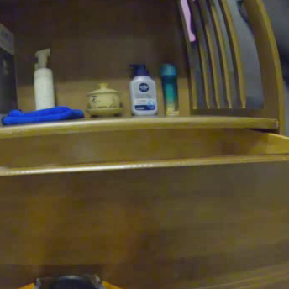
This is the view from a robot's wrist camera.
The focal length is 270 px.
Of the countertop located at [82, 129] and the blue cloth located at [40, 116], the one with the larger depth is the blue cloth.
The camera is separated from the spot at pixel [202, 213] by five inches.
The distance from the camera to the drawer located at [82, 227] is five inches.
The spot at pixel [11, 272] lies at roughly five inches from the camera.
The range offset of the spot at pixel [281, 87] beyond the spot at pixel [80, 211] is eight inches.
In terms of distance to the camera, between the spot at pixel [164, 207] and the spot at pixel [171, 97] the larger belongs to the spot at pixel [171, 97].
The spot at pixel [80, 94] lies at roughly twenty-five inches from the camera.
